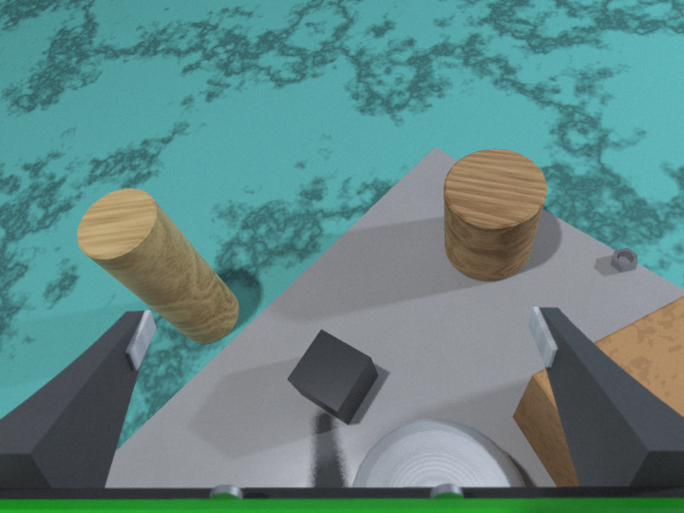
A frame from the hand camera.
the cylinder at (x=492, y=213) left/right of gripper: Right
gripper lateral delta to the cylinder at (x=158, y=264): 3in left
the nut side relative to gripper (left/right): Right
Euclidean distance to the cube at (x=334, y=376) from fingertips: 3in
